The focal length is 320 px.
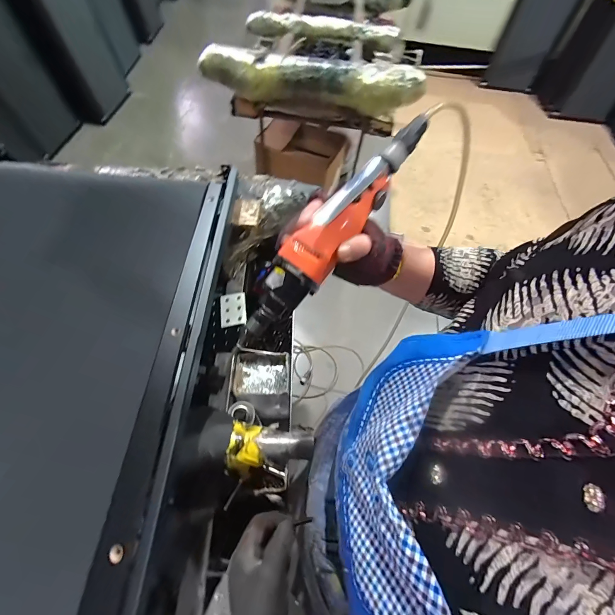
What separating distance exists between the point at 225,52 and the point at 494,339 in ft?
4.80

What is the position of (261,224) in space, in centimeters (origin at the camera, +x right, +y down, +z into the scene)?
(-10.2, -18.4, 69.7)

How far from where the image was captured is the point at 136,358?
670 millimetres

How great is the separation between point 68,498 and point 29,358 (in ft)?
0.86

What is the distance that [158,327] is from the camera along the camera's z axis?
68.2 centimetres

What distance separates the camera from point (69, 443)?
1.865ft

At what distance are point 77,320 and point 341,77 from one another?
1250mm

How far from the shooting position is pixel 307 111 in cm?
143.2

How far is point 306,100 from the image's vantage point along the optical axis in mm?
1338

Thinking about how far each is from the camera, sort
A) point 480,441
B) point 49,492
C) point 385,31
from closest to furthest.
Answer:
point 480,441 → point 49,492 → point 385,31

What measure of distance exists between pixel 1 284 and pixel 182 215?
0.35 meters

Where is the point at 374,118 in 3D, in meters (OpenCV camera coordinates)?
(0.305, -0.857, 1.427)

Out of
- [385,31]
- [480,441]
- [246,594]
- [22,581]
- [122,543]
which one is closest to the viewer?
[480,441]

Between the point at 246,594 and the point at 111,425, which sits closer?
the point at 246,594

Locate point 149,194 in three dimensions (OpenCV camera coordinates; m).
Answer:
(-0.307, -0.219, 0.611)

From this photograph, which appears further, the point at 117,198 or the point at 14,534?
the point at 117,198

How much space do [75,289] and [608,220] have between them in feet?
2.60

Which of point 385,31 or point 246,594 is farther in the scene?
point 385,31

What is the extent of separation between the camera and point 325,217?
28.5 cm

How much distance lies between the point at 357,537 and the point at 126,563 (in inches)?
10.21

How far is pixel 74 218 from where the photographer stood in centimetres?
61.2

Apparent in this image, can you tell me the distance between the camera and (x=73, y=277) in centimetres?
63.0

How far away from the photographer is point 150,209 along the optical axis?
62.6 centimetres
